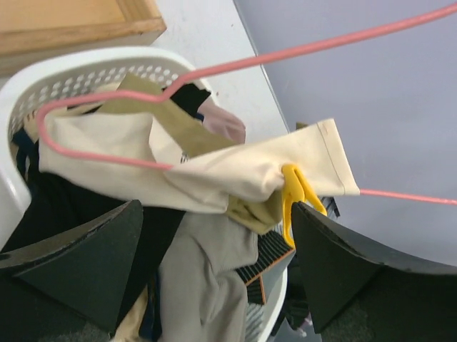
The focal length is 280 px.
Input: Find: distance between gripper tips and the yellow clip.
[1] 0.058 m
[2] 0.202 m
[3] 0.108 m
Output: 1
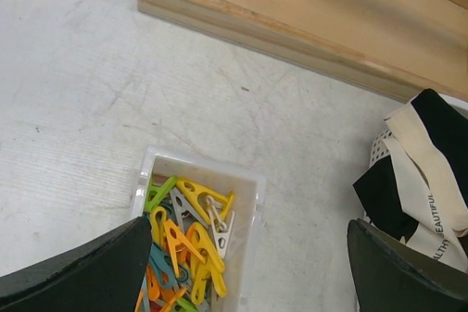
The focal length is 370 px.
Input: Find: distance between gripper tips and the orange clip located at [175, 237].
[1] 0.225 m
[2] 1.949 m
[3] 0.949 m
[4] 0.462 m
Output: 1
